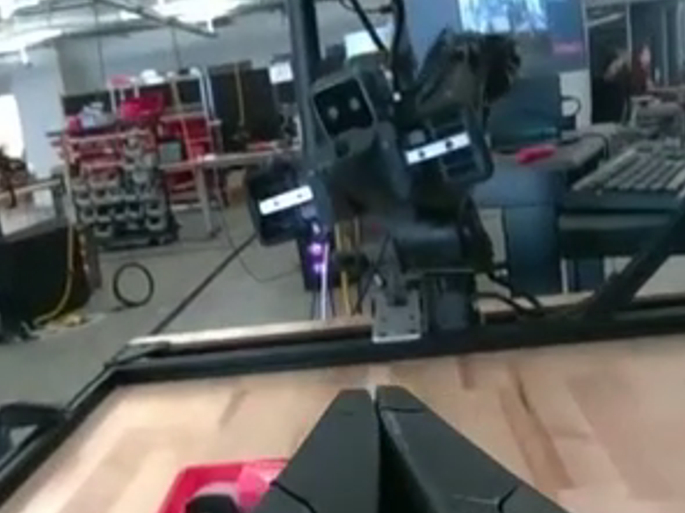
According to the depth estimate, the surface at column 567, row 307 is seventy-eight centimetres from the camera.
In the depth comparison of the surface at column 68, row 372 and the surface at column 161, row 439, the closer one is the surface at column 161, row 439.
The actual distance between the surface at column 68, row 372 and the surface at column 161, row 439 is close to three hundred one centimetres.
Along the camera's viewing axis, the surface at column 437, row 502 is seven centimetres out.
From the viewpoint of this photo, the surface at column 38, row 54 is four hundred ninety-four centimetres away.
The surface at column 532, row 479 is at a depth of fifty centimetres.
